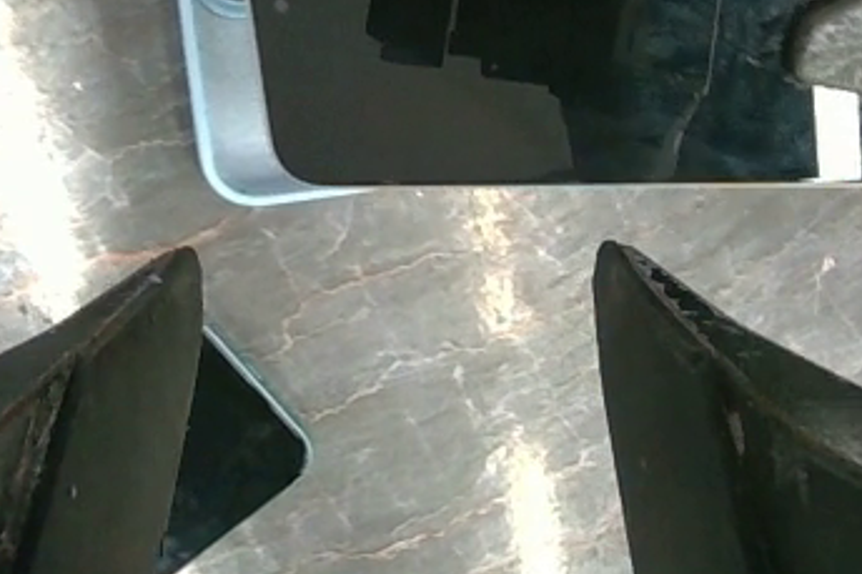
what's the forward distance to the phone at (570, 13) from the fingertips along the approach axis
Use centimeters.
6.1 cm
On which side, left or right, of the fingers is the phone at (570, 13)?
right
